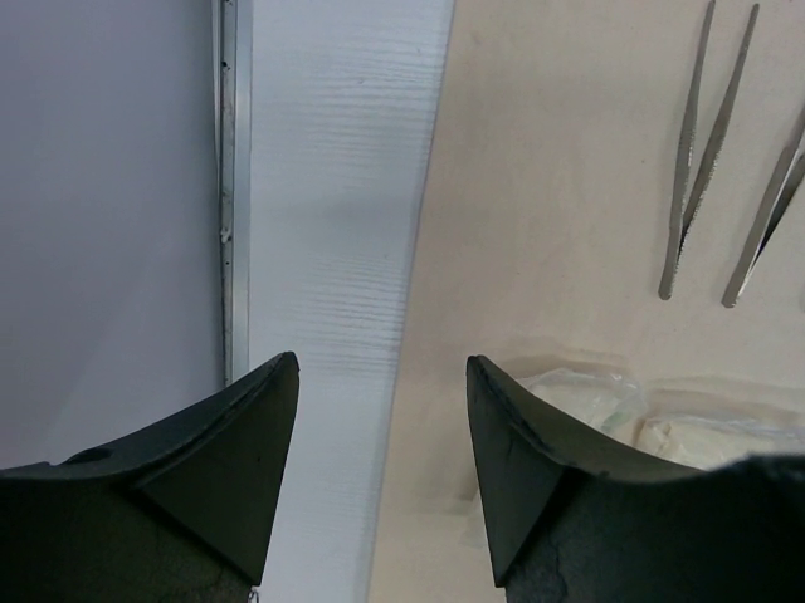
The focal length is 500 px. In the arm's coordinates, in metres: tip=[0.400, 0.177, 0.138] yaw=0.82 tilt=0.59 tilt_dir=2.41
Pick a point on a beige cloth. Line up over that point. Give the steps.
Beige cloth: pixel (541, 245)
Where the gripper would land: (397, 273)
Gap right in the picture ≈ 0.075 m
Gap up in the picture ≈ 0.015 m
Picture right, in the arm's axes = (cos(yaw), sin(yaw)) = (cos(0.82), sin(0.82)) = (0.682, 0.731)
Picture up, in the arm's axes = (-sin(yaw), cos(yaw)) = (-0.731, 0.682)
Move = gap right × picture right + gap up × picture up = 0.075 × (0.682, 0.731) + 0.015 × (-0.731, 0.682) = (0.040, 0.065) m
Goal = tip + move = (0.400, 0.177) + (0.040, 0.065) = (0.440, 0.242) m
Length of the move = √(0.040² + 0.065²) = 0.076 m
Lined up already (within 0.02 m)? 0.076 ≥ 0.02, so no
